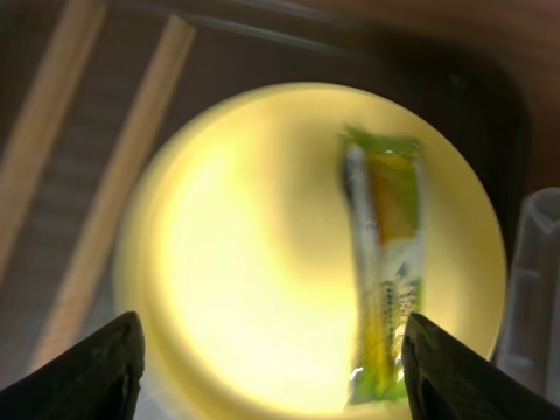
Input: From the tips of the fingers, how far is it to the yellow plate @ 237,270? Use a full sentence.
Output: From the end effector fingertips to the yellow plate @ 237,270 it is 0.108 metres.
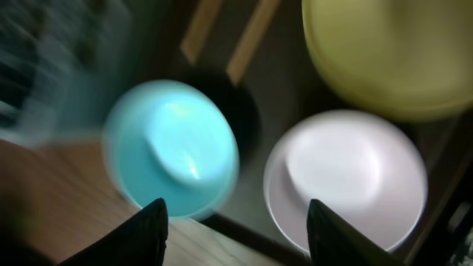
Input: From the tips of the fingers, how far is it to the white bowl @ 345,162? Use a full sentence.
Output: From the end effector fingertips to the white bowl @ 345,162 it is 0.170 metres.
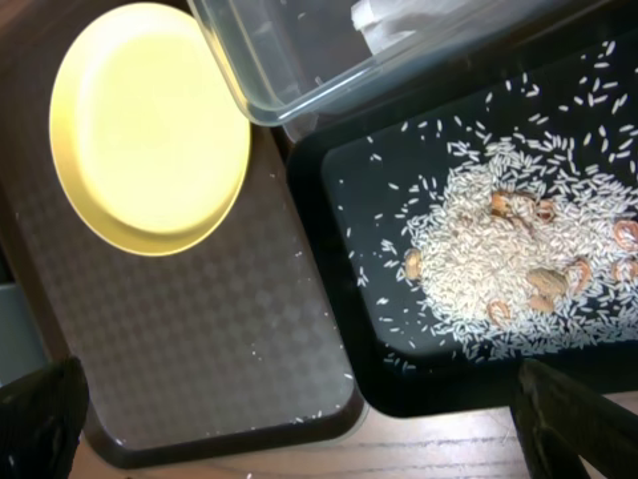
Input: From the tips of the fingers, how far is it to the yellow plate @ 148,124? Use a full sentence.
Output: From the end effector fingertips to the yellow plate @ 148,124 it is 0.299 metres.
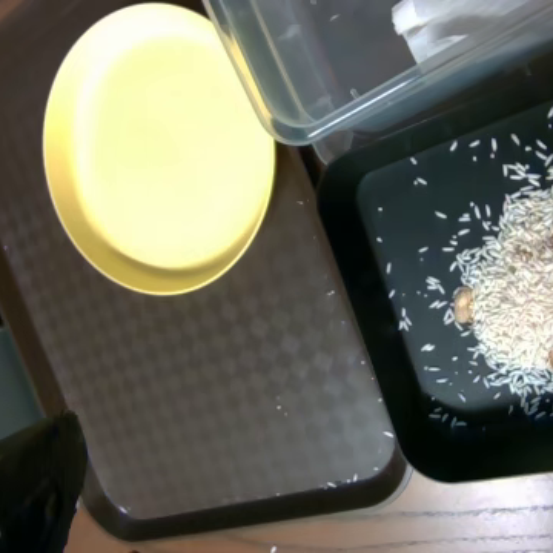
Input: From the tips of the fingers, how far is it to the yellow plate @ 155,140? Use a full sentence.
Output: From the end effector fingertips to the yellow plate @ 155,140 it is 0.300 metres.
